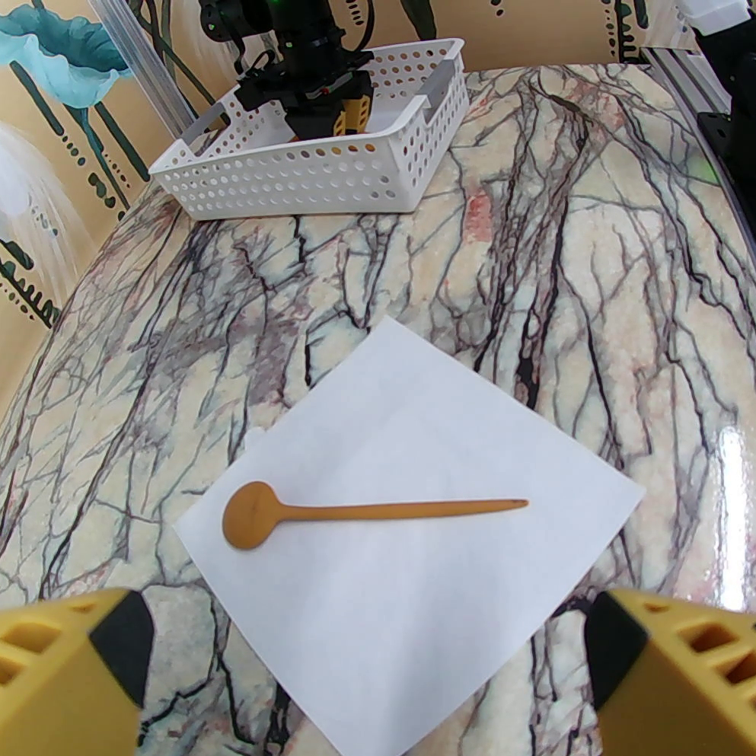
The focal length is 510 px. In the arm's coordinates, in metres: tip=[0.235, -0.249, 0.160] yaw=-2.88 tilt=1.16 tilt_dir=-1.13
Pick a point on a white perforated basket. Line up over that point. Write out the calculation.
White perforated basket: pixel (307, 183)
Going straight down, the gripper lands at: (472, 657)
Offset right in the picture ~ -0.078 m
Offset up in the picture ~ 0.355 m
Picture right, in the arm's axes = (cos(yaw), sin(yaw)) = (cos(-2.88), sin(-2.88)) = (-0.966, -0.259)
Picture up, in the arm's axes = (-sin(yaw), cos(yaw)) = (0.259, -0.966)
Move = offset right * picture right + offset up * picture up = -0.078 * (-0.966, -0.259) + 0.355 * (0.259, -0.966) = (0.167, -0.323) m
Goal = tip + move = (0.235, -0.249) + (0.167, -0.323) = (0.402, -0.572) m
Distance to move = sqrt(0.167**2 + (-0.323)**2) = 0.364 m
Lined up already (within 0.02 m)? 0.364 >= 0.02, so no
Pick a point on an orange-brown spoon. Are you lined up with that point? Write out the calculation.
Orange-brown spoon: pixel (353, 514)
Going straight down, the gripper lands at: (472, 657)
Offset right in the picture ~ -0.056 m
Offset up in the picture ~ 0.083 m
Picture right, in the arm's axes = (cos(yaw), sin(yaw)) = (cos(-2.88), sin(-2.88)) = (-0.966, -0.259)
Picture up, in the arm's axes = (-sin(yaw), cos(yaw)) = (0.259, -0.966)
Move = offset right * picture right + offset up * picture up = -0.056 * (-0.966, -0.259) + 0.083 * (0.259, -0.966) = (0.076, -0.066) m
Goal = tip + move = (0.235, -0.249) + (0.076, -0.066) = (0.311, -0.315) m
Distance to move = sqrt(0.076**2 + (-0.066)**2) = 0.101 m
Lined up (within 0.02 m)? 0.101 >= 0.02, so no
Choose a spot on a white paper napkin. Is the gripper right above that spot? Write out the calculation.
White paper napkin: pixel (414, 609)
Going straight down, the gripper lands at: (472, 657)
Offset right in the picture ~ -0.027 m
Offset up in the picture ~ 0.028 m
Picture right, in the arm's axes = (cos(yaw), sin(yaw)) = (cos(-2.88), sin(-2.88)) = (-0.966, -0.259)
Picture up, in the arm's axes = (-sin(yaw), cos(yaw)) = (0.259, -0.966)
Move = offset right * picture right + offset up * picture up = -0.027 * (-0.966, -0.259) + 0.028 * (0.259, -0.966) = (0.033, -0.020) m
Goal = tip + move = (0.235, -0.249) + (0.033, -0.020) = (0.268, -0.269) m
Distance to move = sqrt(0.033**2 + (-0.020)**2) = 0.039 m
Lined up (within 0.02 m)? 0.039 >= 0.02, so no
